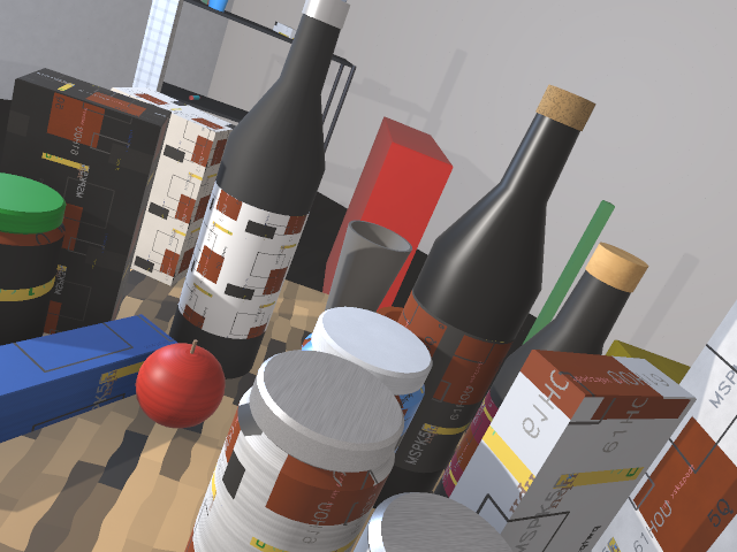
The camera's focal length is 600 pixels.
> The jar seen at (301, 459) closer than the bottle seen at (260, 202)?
Yes.
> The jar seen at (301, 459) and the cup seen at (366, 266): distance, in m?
I'd say 0.402 meters.
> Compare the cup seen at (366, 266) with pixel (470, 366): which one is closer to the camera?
Pixel (470, 366) is closer.
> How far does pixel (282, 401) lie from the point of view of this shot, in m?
I'd estimate 0.238 meters.
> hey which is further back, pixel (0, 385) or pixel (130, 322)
Looks like pixel (130, 322).
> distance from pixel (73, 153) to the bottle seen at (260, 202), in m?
Just about 0.129 meters.
